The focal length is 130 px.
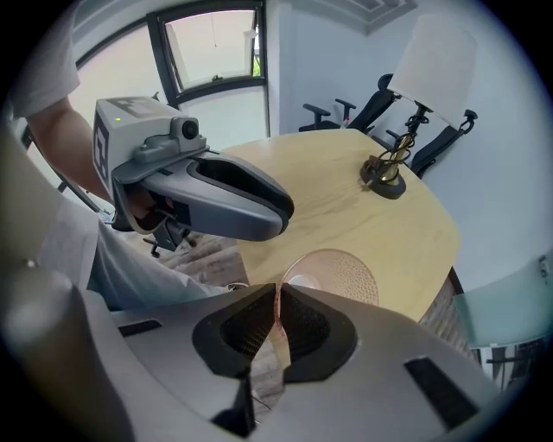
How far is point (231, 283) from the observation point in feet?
2.46

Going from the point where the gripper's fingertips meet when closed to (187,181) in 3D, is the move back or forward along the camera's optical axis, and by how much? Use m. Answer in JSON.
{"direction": "back", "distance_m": 0.025}

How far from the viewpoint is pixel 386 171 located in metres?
0.23

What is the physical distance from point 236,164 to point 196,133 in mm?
52

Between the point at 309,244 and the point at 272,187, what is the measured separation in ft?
0.42

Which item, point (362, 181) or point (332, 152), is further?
point (332, 152)

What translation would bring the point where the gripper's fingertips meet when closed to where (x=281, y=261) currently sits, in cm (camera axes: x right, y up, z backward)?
(1.3, -1.0, -8.7)

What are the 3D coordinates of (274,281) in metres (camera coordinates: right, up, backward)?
(-0.004, -0.089, -0.177)

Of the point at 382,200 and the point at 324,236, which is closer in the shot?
the point at 324,236

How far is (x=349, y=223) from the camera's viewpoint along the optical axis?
0.737ft

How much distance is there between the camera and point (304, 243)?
0.21 metres

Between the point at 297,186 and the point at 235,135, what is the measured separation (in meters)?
1.46

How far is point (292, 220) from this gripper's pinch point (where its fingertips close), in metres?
0.14

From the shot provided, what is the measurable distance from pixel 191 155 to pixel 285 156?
0.28 metres

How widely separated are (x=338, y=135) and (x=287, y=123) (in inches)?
38.52

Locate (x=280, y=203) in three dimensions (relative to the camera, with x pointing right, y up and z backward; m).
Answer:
(0.003, 0.014, -0.112)

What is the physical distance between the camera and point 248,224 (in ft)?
0.28

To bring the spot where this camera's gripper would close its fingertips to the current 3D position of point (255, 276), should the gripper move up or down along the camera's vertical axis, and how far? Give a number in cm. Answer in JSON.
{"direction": "down", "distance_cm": 3.0}

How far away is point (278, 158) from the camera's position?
333mm

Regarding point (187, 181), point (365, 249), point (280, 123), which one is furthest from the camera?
point (280, 123)

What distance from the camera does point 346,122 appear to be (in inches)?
35.52

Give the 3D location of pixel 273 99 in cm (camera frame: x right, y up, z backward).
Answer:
(-3.6, 116.6, -99.9)

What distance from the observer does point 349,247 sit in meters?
0.20

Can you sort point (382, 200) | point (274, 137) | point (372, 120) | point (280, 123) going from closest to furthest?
1. point (382, 200)
2. point (274, 137)
3. point (372, 120)
4. point (280, 123)

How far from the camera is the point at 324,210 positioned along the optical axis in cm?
24.1

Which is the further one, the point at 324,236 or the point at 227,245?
the point at 227,245

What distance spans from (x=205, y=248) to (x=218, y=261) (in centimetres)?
14.8
